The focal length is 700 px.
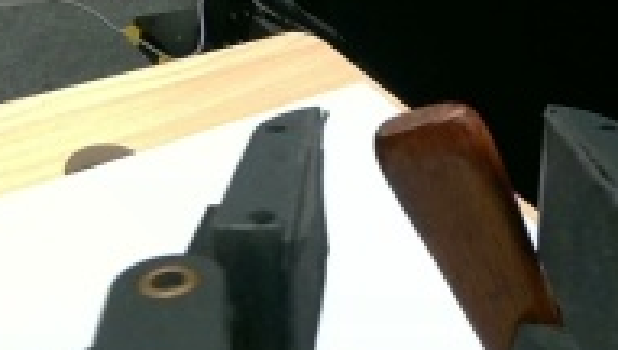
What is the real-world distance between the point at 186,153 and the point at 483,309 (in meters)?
0.351

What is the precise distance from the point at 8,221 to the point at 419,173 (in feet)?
1.073

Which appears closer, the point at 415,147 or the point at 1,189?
the point at 415,147

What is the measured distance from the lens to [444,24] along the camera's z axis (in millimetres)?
1326

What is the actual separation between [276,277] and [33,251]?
0.323m

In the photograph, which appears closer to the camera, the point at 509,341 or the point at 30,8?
the point at 509,341

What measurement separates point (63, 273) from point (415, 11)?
1.118 m

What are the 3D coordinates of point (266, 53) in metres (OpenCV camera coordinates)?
(-0.034, -0.103, 0.592)

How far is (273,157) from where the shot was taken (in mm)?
92

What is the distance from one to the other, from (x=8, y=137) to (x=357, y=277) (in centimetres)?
23.3

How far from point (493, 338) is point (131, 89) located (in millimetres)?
438

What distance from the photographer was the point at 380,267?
1.372 feet

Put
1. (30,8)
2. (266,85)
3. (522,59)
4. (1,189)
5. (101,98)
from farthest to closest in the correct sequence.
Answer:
1. (30,8)
2. (522,59)
3. (266,85)
4. (101,98)
5. (1,189)

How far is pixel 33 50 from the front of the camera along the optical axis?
1579mm

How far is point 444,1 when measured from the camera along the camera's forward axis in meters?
1.306

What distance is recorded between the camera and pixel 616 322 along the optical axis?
85 millimetres

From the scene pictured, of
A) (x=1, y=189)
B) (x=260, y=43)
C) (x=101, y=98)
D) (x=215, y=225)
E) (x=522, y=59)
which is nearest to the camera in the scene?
(x=215, y=225)

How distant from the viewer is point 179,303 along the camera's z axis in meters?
0.068

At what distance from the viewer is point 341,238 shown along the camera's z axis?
426 millimetres

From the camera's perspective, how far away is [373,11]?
1.450m

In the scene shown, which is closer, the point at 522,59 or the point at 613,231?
the point at 613,231

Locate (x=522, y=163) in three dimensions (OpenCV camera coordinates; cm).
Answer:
(40.8, -2.1, 130.7)

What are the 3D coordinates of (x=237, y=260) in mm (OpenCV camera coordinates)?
(-7, 9, 77)
